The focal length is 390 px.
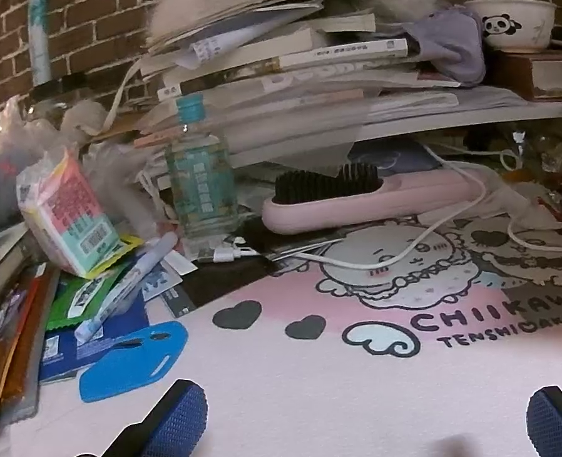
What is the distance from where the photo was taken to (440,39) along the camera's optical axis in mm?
347

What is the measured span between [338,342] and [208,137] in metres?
0.191

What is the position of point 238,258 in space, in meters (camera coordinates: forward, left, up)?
(0.275, 0.031, -0.021)

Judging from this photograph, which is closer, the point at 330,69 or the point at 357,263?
the point at 357,263

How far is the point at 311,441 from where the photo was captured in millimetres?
138

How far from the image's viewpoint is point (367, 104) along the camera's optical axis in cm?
31.8

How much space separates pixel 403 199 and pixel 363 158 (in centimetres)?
7.2

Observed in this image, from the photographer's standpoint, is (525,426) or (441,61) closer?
(525,426)

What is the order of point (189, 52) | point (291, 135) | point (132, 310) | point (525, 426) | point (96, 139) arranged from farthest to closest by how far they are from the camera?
point (96, 139) > point (189, 52) > point (291, 135) > point (132, 310) > point (525, 426)

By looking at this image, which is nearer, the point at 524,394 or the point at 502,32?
the point at 524,394

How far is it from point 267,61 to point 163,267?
220mm

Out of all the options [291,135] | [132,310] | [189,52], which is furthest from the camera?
[189,52]

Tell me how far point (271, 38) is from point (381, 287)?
27.0 centimetres

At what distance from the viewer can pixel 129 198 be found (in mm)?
358

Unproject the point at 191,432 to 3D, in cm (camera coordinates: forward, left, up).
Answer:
(9.9, 2.9, -5.7)

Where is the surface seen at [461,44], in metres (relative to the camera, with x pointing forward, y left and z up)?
(0.344, -0.177, 0.202)

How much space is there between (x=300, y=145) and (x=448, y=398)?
0.226 meters

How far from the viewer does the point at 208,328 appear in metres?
0.213

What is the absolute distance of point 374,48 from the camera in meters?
0.335

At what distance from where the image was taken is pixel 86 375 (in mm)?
186

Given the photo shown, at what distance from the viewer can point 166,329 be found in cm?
21.4

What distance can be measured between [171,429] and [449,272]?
199 mm

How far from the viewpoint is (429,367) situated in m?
0.162
